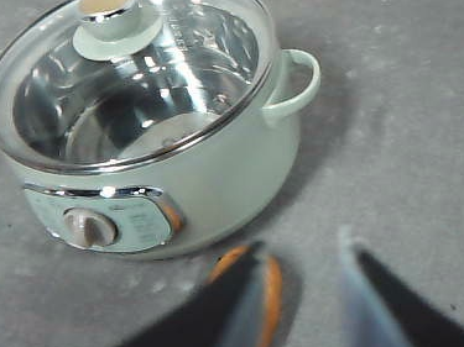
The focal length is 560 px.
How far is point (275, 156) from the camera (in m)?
0.462
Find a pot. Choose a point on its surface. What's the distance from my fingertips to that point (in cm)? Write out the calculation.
Where the fingertips would meet: pixel (316, 277), depth ≈ 12.3 cm
Pot: pixel (141, 109), depth ≈ 55.0 cm
Ahead = object depth - fingertip depth = 55.0 - 12.3 = 42.7 cm
Right of the fingertips ≈ -16.8 cm
Down from the fingertips ≈ -6.4 cm
Straight-line distance = √(ahead² + right² + down²) = √(42.7² + (-16.8)² + (-6.4)²) = 46.3 cm
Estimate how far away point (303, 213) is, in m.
0.500
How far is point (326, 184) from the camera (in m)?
0.518
